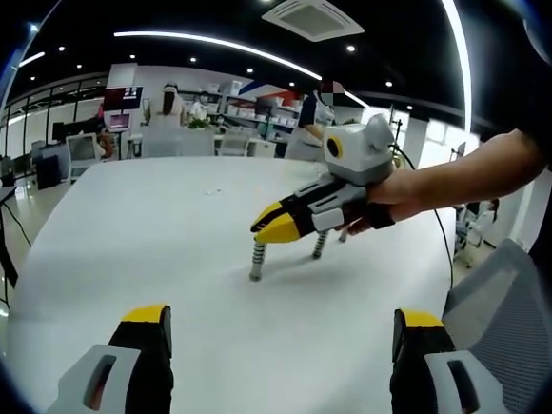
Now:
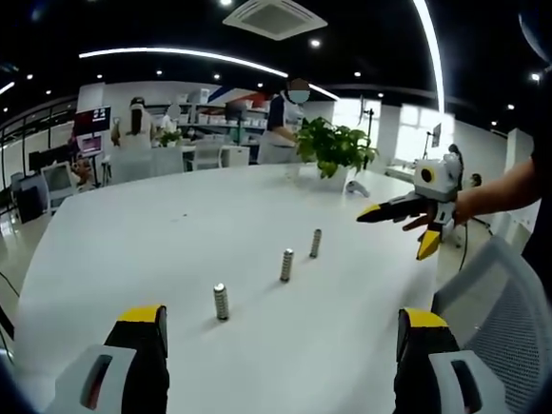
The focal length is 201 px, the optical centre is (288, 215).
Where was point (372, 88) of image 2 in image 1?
[402, 99]
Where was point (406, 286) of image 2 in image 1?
[425, 278]
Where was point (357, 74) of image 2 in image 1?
[388, 84]
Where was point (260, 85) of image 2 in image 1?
[291, 84]
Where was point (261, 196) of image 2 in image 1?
[291, 185]
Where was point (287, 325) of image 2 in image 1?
[321, 293]
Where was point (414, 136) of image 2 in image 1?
[438, 152]
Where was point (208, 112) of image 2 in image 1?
[238, 105]
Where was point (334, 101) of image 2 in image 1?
[363, 108]
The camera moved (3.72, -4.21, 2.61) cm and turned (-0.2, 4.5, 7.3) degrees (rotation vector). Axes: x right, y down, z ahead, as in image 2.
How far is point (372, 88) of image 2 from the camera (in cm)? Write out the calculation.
In image 1: (402, 99)
Lens distortion: too large to triangulate
Depth by eye ≈ 414.6 cm
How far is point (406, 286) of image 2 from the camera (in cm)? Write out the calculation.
In image 1: (425, 278)
Lens distortion: too large to triangulate
Depth by eye ≈ 30.4 cm
